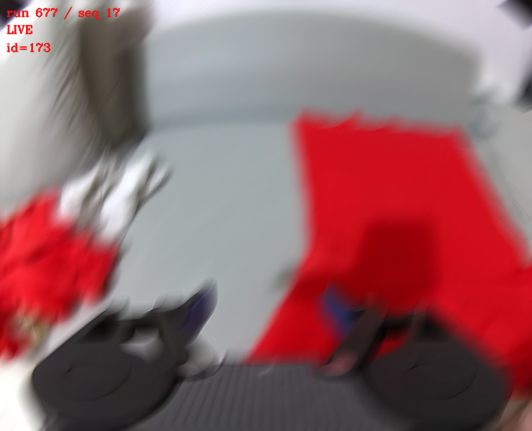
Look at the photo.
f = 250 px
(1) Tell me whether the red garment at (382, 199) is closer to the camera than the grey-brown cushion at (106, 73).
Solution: Yes
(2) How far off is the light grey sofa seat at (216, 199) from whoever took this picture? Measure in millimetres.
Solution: Approximately 322 mm.
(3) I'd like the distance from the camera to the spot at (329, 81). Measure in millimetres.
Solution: It's roughly 431 mm from the lens.
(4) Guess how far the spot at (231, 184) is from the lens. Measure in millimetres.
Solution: It's about 336 mm away.
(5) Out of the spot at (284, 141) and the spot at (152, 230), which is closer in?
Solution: Going with the spot at (152, 230).
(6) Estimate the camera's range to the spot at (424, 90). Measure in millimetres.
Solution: 401 mm or so.
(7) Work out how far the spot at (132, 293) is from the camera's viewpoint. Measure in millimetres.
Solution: The camera is 250 mm from the spot at (132, 293).
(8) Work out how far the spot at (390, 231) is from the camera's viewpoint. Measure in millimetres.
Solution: Somewhere near 273 mm.
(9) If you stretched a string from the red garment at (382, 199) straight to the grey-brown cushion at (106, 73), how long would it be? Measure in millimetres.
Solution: About 579 mm apart.
